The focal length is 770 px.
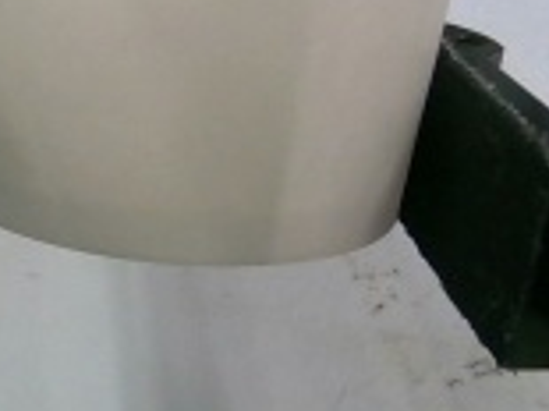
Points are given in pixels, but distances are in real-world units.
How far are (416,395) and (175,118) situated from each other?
0.161m

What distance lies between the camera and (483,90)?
0.304 ft

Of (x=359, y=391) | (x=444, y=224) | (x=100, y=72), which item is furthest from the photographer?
(x=359, y=391)

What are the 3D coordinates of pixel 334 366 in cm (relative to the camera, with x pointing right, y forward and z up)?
(1.5, 22.4, -4.3)

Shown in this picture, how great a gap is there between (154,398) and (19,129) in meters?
0.145

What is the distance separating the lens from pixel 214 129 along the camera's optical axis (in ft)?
0.261

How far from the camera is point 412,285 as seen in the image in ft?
0.802

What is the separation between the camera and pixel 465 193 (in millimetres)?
97

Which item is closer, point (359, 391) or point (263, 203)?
point (263, 203)

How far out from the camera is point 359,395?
0.220 metres

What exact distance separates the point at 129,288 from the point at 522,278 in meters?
0.162

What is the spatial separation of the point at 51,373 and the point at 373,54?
162mm

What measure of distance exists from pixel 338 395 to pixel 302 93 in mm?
152

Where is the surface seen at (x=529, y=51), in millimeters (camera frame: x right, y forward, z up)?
(96, 320, 61)

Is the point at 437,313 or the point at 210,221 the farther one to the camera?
the point at 437,313

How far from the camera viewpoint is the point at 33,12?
0.075 meters

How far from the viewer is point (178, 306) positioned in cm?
23.2

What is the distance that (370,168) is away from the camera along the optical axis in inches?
3.63

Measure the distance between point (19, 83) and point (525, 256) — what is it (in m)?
0.056

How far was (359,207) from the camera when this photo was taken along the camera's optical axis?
3.69 inches

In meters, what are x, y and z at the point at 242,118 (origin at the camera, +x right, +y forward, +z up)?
(-0.003, 0.080, 0.009)

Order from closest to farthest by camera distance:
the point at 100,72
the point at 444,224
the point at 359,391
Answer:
the point at 100,72
the point at 444,224
the point at 359,391

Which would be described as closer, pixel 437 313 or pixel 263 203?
pixel 263 203
